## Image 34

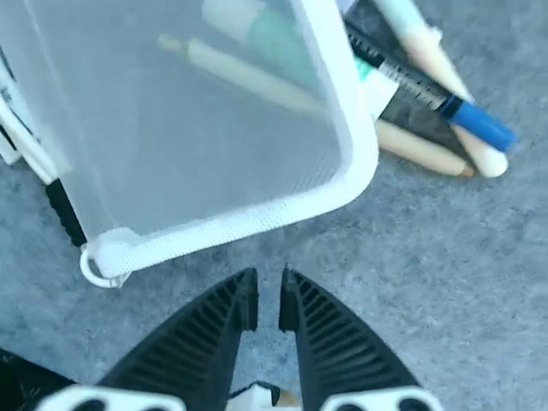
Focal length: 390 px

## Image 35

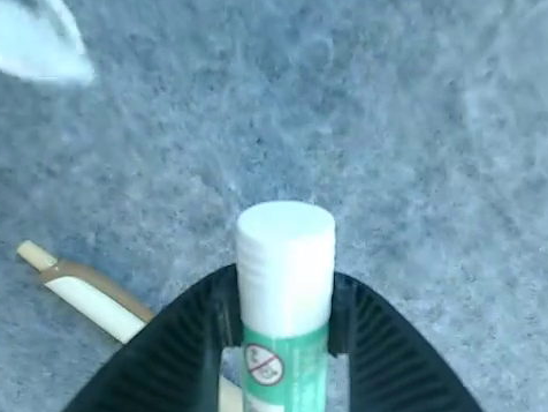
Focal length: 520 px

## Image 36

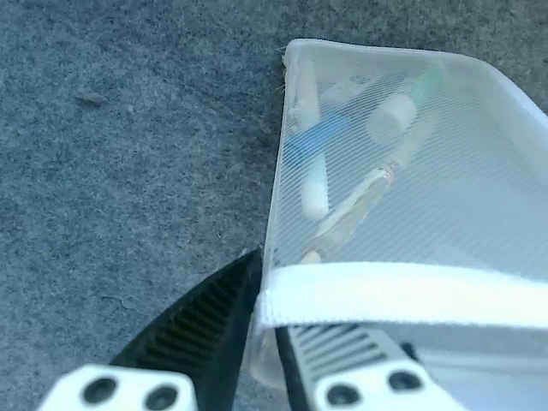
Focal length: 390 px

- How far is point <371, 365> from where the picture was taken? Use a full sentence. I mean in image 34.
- Along the camera's viewing axis, point <371, 365> is 3.4 inches out.
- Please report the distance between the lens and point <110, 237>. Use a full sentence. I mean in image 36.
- Point <110, 237> has a depth from the camera of 10.5 inches.
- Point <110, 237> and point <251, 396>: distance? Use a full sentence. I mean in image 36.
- The vector from point <110, 237> to point <251, 396> has a length of 5.9 inches.
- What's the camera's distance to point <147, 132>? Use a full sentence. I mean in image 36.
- The estimated depth of point <147, 132> from the camera is 10.3 inches.
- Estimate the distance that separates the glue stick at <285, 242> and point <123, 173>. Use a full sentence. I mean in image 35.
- Measured point to point, the glue stick at <285, 242> and point <123, 173> are 3.2 inches apart.
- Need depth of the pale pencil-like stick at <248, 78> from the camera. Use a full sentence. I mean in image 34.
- From where the picture was taken, the pale pencil-like stick at <248, 78> is about 6.6 inches away.
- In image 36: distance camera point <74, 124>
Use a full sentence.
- Looking through the camera, point <74, 124> is about 10.3 inches away.
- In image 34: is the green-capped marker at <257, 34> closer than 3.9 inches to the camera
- nope
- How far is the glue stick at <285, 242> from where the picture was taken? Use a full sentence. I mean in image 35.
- The z-distance from the camera to the glue stick at <285, 242> is 4.3 inches.
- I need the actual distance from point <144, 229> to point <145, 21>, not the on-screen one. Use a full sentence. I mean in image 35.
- The 3D distance between point <144, 229> and point <145, 21> comes to 2.6 inches.
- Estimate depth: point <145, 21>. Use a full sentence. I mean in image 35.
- Seen from the camera, point <145, 21> lies at a depth of 6.1 inches.
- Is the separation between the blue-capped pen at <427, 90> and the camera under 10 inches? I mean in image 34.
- yep
